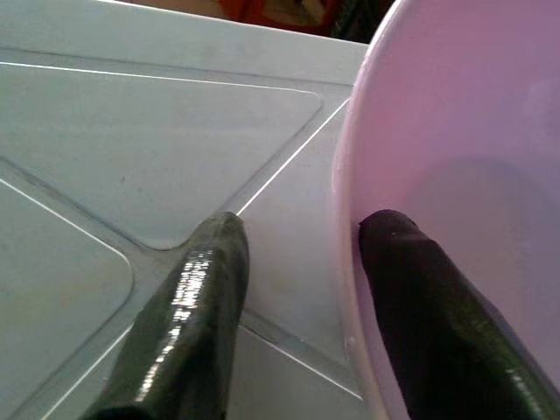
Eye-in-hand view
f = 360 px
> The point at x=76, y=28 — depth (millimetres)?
102
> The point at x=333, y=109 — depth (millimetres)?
125
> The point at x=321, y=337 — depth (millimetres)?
94
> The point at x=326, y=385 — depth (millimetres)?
90
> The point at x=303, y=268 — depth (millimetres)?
100
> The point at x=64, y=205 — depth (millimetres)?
86
